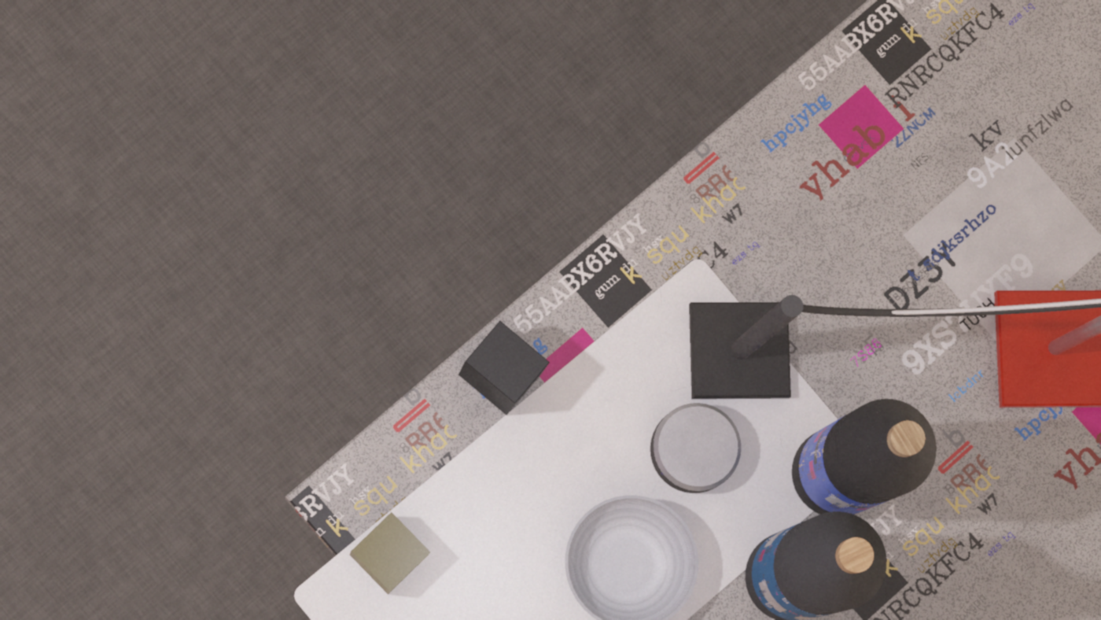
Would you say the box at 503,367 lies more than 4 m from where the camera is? no
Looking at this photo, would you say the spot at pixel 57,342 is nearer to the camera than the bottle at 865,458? no
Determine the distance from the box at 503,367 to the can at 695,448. roughly 0.21 m
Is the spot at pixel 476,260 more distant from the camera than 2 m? yes
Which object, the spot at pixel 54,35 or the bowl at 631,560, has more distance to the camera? the spot at pixel 54,35
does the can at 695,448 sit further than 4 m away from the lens no
